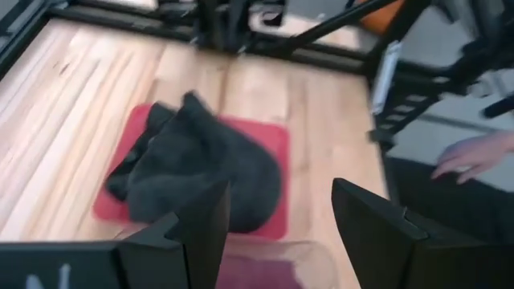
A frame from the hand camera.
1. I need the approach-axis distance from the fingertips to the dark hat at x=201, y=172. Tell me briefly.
212 mm.
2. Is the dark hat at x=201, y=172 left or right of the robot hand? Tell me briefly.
For the dark hat at x=201, y=172, it's left.
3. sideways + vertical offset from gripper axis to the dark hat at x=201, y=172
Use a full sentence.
It's 87 mm to the left and 93 mm down in the gripper's frame.
